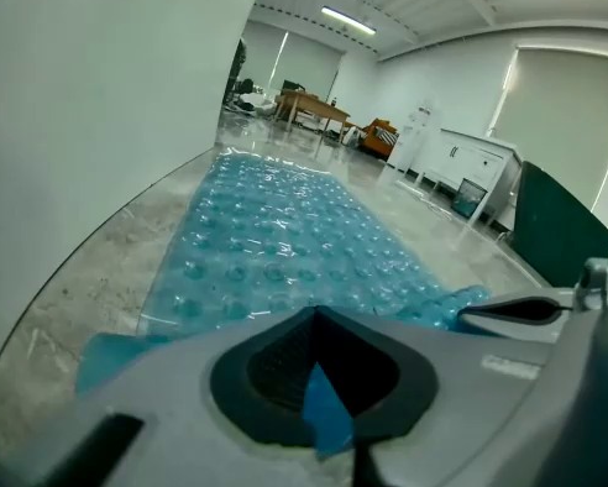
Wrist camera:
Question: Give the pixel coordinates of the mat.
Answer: (279, 239)

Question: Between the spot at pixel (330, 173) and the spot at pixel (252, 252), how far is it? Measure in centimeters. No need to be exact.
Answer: 57

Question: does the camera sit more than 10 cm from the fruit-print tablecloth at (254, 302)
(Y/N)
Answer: not in view

